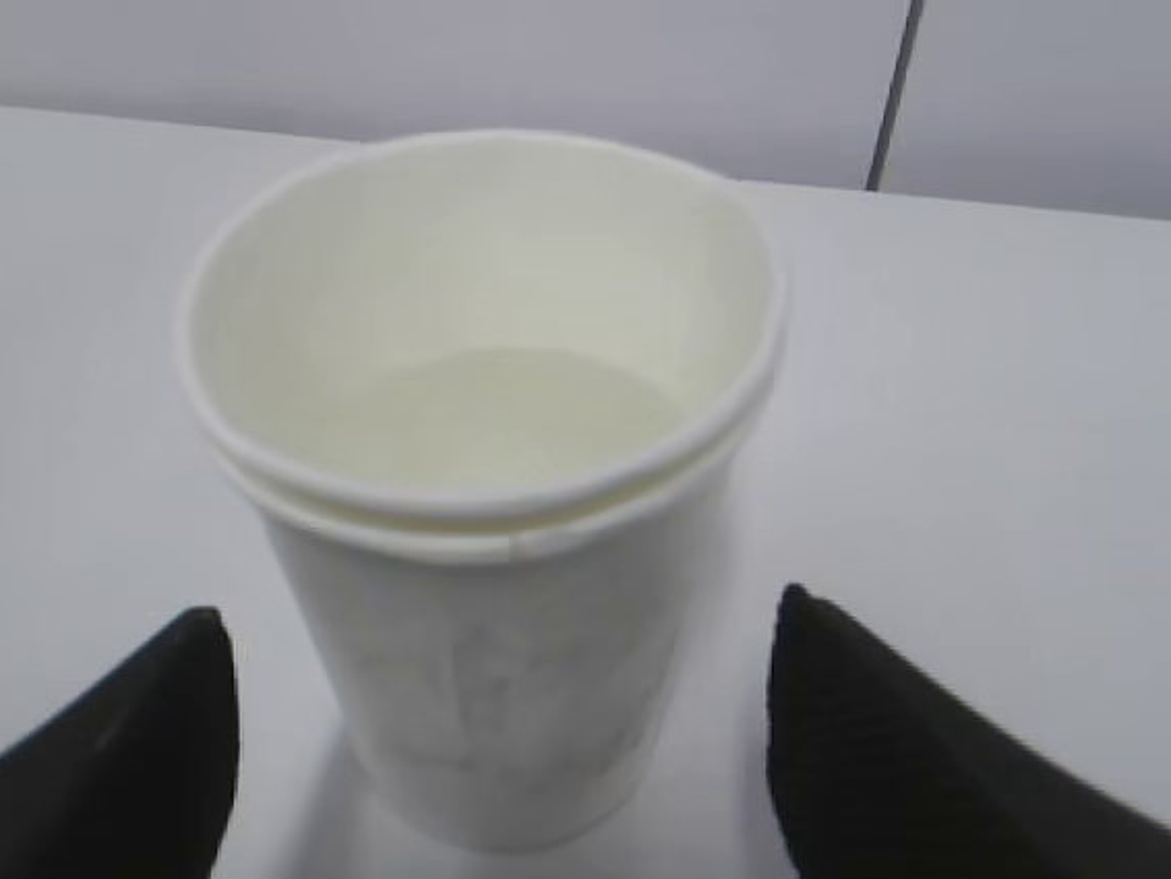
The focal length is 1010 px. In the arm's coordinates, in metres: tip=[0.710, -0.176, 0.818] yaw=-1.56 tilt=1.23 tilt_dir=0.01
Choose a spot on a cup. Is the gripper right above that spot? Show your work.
Cup: pixel (433, 352)
Going straight down, the gripper lands at: (503, 671)
Gap right in the image ≈ -0.010 m
Gap up in the image ≈ 0.056 m
Image right, in the arm's axes = (cos(yaw), sin(yaw)) = (cos(-1.56), sin(-1.56)) = (0.011, -1.000)
Image up, in the arm's axes = (-sin(yaw), cos(yaw)) = (1.000, 0.011)
Move = gap right * image right + gap up * image up = -0.010 * (0.011, -1.000) + 0.056 * (1.000, 0.011) = (0.056, 0.011) m
New position = tip + move = (0.710, -0.176) + (0.056, 0.011) = (0.766, -0.165) m
Distance to move = sqrt(0.056^2 + 0.011^2) = 0.057 m
Lined up (within 0.02 m)? 0.057 >= 0.02, so no
